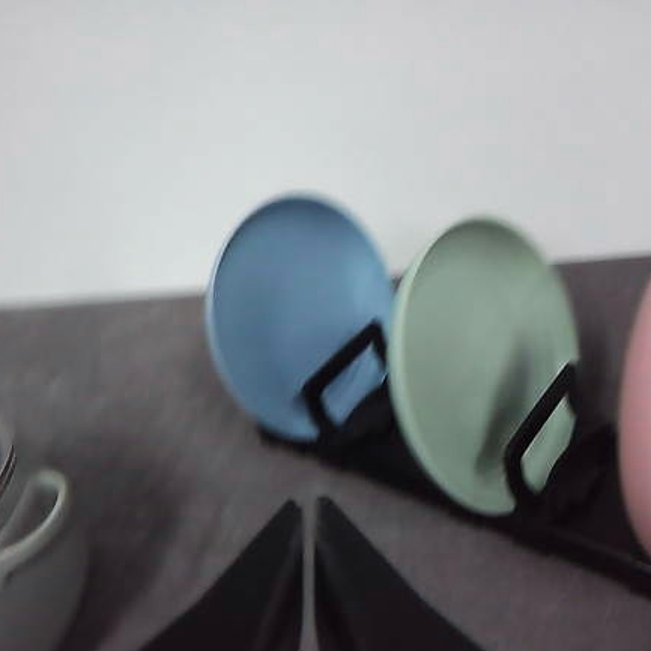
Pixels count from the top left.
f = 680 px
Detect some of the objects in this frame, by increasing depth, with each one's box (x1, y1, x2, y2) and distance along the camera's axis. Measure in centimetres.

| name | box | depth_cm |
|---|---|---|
| green plate | [388, 218, 577, 516] | 48.5 |
| blue plate | [206, 197, 392, 441] | 56.8 |

